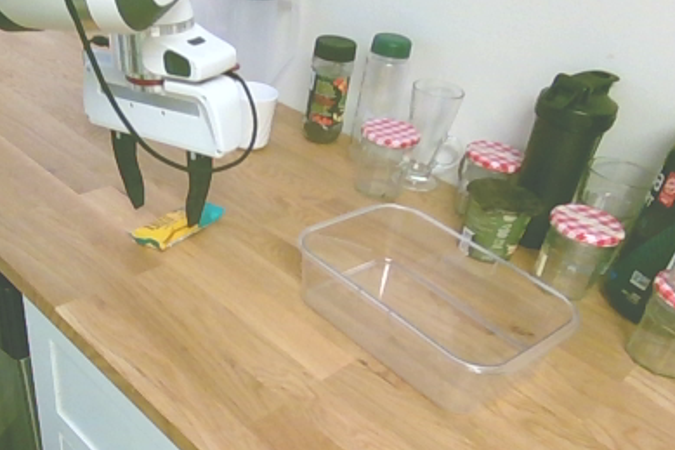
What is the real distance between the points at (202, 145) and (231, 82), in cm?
6.8
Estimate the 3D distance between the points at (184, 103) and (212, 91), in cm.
4.4
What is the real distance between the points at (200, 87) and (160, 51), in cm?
5.1
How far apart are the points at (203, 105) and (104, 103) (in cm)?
14.5
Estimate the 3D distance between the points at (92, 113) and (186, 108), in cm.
14.1
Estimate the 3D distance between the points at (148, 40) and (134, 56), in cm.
2.2
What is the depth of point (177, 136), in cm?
71.3
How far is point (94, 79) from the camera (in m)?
0.74
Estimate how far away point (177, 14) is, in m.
0.65
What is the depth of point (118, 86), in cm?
73.2
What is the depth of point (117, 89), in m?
0.74
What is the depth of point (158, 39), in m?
0.65
